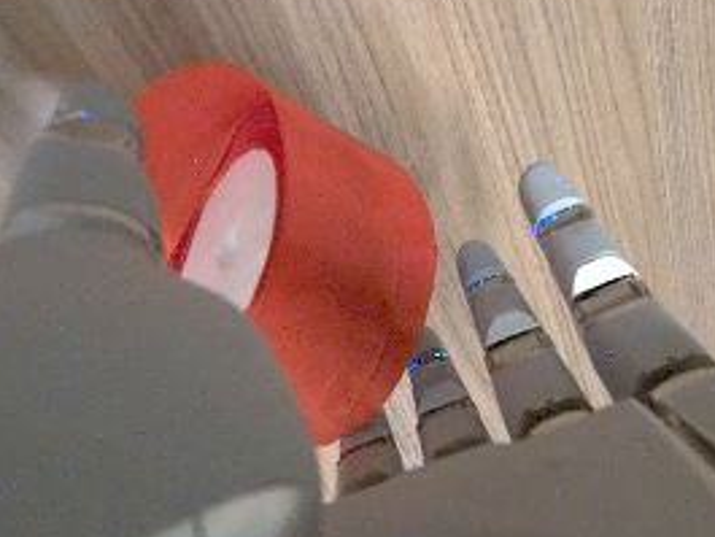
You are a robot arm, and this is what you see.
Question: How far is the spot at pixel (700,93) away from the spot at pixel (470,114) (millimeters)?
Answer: ~129 millimeters

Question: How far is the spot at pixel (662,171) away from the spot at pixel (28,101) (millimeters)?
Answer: ~266 millimeters

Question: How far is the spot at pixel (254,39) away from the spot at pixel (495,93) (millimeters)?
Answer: ~94 millimeters

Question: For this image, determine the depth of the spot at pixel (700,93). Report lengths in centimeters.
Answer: ~27.8 centimeters

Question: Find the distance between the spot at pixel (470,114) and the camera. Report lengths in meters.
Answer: ~0.227 meters

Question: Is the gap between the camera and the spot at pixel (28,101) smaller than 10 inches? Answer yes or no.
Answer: Yes

